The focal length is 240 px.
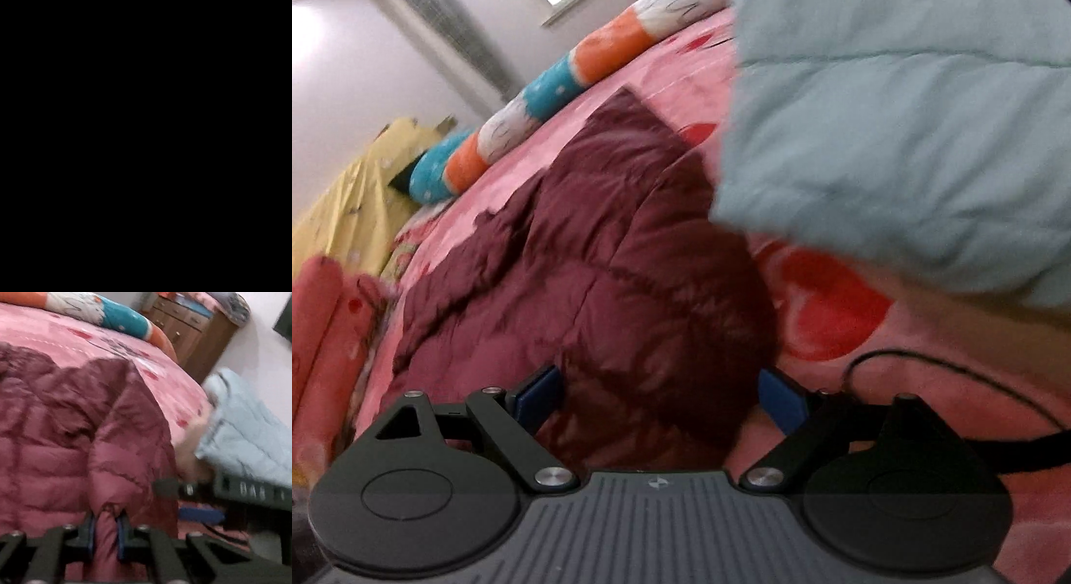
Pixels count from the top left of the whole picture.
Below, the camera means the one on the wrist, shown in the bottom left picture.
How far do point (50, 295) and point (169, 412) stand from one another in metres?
0.742

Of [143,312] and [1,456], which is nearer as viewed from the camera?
[1,456]

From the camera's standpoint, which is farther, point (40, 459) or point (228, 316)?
point (228, 316)

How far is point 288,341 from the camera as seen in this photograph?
1306mm

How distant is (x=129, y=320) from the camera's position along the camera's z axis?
1004mm

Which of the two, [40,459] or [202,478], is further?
[202,478]

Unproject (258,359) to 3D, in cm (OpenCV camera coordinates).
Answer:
(80.3, -55.6, 150.0)

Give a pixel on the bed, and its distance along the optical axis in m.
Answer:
[13,318], 0.559 m

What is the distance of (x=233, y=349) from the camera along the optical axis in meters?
1.675

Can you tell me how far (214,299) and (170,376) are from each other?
1100 millimetres

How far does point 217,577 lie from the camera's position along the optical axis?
0.061 meters

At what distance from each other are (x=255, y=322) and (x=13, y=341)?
1.680m

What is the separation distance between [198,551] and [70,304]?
1.029 meters

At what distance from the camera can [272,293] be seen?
1379mm

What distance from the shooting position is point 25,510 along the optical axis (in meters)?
0.168

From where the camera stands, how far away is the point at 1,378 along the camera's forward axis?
27.3 centimetres

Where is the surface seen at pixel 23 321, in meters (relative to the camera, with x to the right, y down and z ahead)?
(-0.332, -0.345, 0.567)

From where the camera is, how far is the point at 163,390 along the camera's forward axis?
1.984 ft
